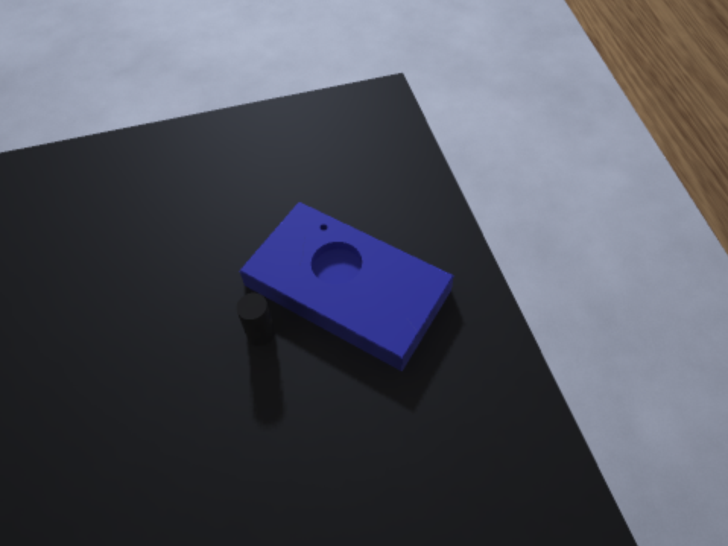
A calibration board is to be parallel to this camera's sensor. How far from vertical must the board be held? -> 57°
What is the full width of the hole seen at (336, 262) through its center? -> 3 cm
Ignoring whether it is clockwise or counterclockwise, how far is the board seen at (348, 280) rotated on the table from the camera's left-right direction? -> 32°
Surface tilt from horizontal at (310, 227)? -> 0°
